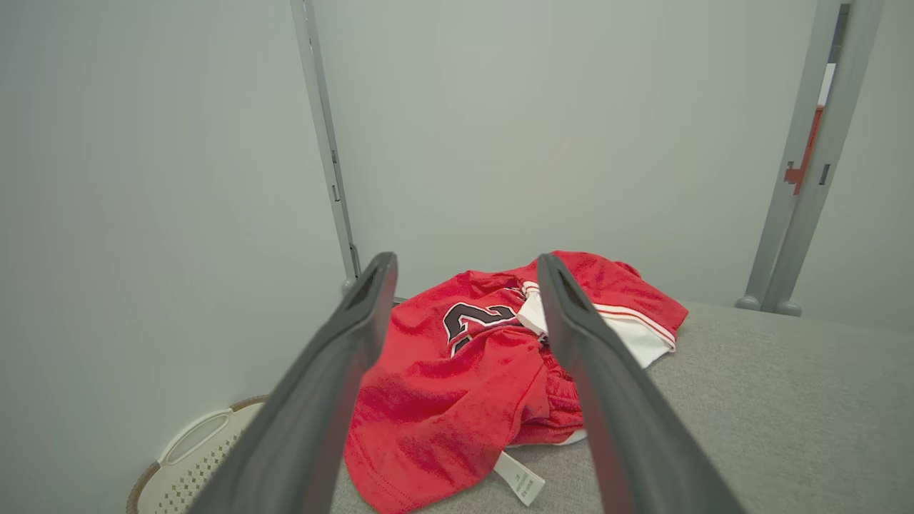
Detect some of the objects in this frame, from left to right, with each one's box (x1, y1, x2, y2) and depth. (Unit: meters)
white plastic basket: [126, 395, 267, 514], 0.499 m
red shirt: [345, 252, 687, 514], 0.282 m

